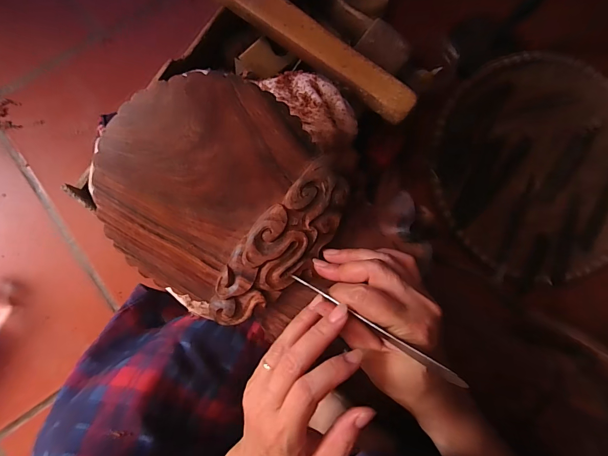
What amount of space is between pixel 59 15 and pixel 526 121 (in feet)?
2.44

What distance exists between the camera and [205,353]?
0.36 metres

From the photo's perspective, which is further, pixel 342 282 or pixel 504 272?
pixel 504 272

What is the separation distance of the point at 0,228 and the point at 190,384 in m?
0.38

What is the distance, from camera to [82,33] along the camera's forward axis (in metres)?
0.51

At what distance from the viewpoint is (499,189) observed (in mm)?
563

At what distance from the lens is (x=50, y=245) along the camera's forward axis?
47.4cm

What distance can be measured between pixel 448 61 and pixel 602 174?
321mm

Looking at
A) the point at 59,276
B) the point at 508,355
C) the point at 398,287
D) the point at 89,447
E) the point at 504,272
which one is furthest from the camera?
the point at 504,272

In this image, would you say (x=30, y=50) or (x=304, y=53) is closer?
(x=304, y=53)

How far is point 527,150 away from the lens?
1.886ft

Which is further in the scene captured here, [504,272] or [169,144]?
[504,272]

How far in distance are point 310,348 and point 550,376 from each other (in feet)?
0.90

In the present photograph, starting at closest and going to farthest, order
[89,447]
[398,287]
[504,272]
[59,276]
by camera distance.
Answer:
[398,287] → [89,447] → [59,276] → [504,272]

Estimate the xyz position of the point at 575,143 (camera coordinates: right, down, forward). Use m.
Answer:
(0.427, -0.134, 0.579)

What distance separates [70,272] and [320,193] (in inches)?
16.28

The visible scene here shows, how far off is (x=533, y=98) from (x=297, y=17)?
1.368ft

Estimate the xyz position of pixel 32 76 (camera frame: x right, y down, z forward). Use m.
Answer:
(-0.402, -0.224, 0.489)

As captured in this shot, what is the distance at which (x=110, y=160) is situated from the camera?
255 mm

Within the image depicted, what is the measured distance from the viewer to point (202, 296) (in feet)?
0.94

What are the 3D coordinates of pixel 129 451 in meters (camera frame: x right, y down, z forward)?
(-0.151, 0.192, 0.290)

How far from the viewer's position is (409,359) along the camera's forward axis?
0.782 feet

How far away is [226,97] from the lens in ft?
0.84
